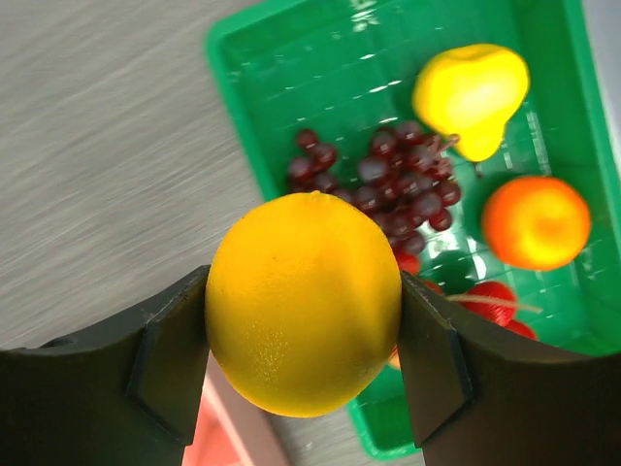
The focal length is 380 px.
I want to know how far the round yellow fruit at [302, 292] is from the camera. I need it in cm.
10.2cm
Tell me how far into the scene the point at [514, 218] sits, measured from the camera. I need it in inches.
11.2in
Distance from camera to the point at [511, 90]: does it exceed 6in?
Yes
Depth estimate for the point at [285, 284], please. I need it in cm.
10.2cm
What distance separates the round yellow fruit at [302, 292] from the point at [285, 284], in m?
0.005m
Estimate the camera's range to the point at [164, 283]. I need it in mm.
365mm
